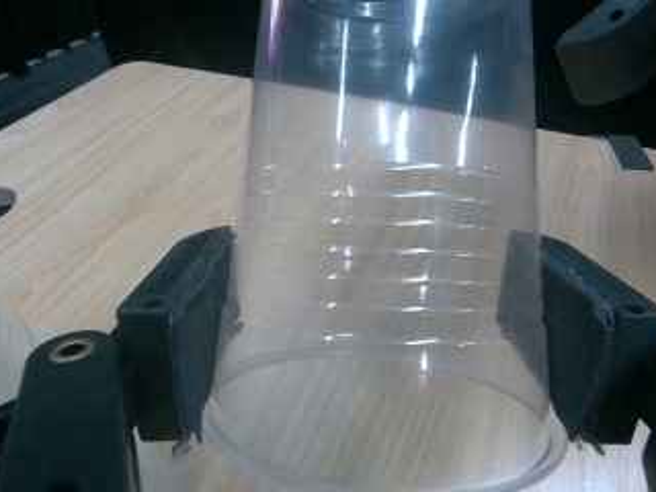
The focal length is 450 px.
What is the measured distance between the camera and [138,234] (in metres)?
0.290

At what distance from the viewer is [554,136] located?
0.355m

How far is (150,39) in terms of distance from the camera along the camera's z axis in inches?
51.48

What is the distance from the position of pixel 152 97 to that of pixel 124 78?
64 mm

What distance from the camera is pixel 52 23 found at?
2.057 m

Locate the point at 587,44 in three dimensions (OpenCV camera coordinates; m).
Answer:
(0.057, -0.044, 0.097)

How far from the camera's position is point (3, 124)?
65.86 inches

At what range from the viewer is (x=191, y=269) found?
0.084 meters

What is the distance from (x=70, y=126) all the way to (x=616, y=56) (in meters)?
0.427

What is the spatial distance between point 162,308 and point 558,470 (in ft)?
0.590

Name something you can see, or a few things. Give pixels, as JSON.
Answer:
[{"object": "clear cup", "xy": [386, 255]}]

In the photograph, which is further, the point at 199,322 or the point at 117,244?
the point at 117,244

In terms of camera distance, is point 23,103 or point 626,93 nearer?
point 626,93

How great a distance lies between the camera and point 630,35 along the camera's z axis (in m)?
0.095

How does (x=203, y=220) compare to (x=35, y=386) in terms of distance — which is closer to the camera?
(x=35, y=386)

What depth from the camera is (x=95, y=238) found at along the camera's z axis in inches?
11.37

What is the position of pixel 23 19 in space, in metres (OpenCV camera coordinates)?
(-1.343, -1.000, 1.949)
